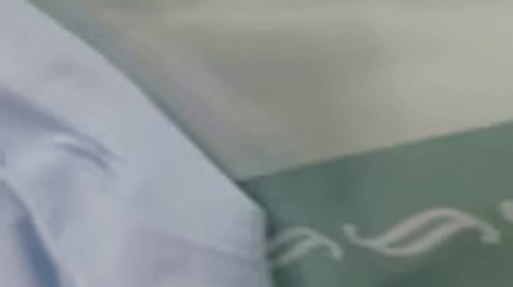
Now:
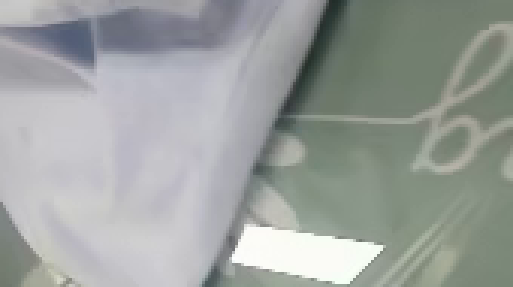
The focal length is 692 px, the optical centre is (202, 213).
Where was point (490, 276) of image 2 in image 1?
out of view
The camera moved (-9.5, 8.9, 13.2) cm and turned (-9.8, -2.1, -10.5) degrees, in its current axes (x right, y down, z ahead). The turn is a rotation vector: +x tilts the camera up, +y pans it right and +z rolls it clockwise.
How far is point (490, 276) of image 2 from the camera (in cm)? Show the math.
Match in image 1: out of view, so can't triangulate
Estimated depth: about 18.6 cm
